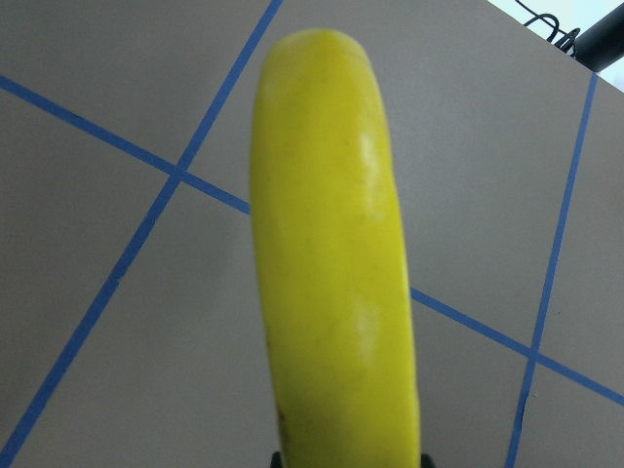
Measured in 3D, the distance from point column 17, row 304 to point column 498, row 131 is 50.6 cm.
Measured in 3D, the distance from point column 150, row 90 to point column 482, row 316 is 38.6 cm.
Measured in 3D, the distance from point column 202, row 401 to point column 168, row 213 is 15.7 cm.
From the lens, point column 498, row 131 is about 52.3 cm away.
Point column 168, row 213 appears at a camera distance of 38.4 cm.
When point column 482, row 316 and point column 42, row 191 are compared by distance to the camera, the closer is point column 42, row 191.
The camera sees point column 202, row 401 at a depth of 35.6 cm.
